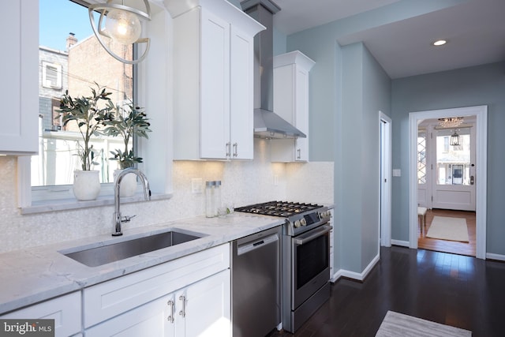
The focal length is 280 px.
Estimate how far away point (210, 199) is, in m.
2.449
